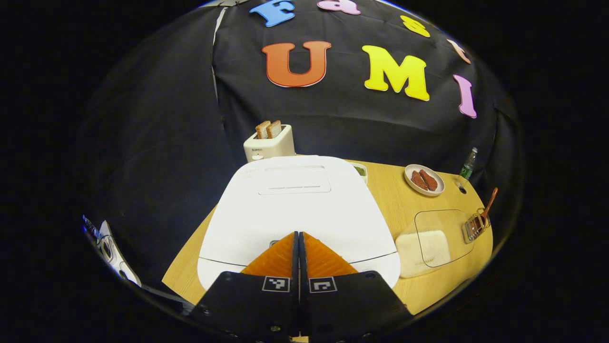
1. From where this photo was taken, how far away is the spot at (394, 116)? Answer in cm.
53.4
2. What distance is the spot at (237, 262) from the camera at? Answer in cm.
12.8
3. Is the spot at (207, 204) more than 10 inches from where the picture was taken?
yes
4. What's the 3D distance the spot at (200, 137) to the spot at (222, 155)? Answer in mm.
171
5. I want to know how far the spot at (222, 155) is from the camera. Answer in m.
0.700
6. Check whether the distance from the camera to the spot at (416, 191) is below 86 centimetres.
yes
